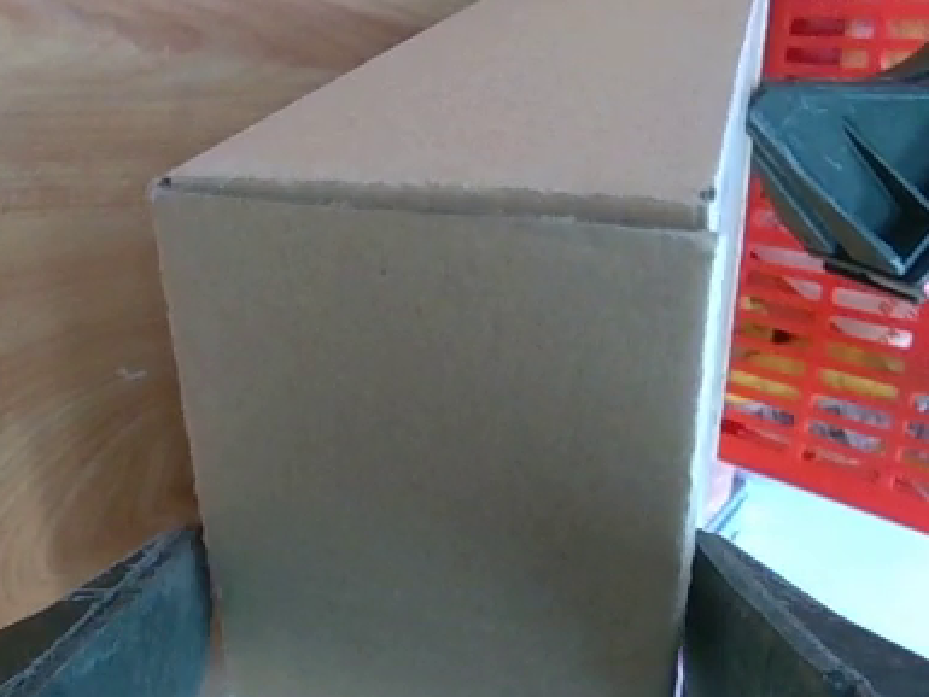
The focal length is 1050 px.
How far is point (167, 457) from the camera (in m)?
0.21
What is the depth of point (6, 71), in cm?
15.5
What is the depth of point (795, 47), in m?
0.54
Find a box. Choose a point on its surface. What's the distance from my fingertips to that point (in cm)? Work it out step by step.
Where the fingertips would meet: at (440, 547), depth ≈ 14.9 cm
Box: at (450, 244), depth ≈ 10.6 cm
Ahead = object depth - fingertip depth = 10.6 - 14.9 = -4.3 cm
Right of the fingertips ≈ 0.1 cm
Down from the fingertips ≈ -3.6 cm
Distance = √(ahead² + right² + down²) = √((-4.3)² + 0.1² + (-3.6)²) = 5.6 cm
